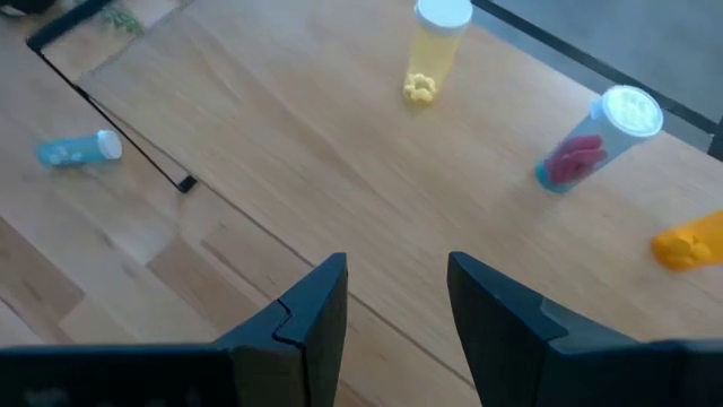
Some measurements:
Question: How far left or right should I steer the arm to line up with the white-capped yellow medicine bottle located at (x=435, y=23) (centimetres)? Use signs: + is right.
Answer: +2.0

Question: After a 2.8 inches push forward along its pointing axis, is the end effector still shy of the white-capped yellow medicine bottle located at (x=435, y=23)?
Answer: yes

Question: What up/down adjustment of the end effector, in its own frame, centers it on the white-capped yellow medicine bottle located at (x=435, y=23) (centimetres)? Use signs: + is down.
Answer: -7.5

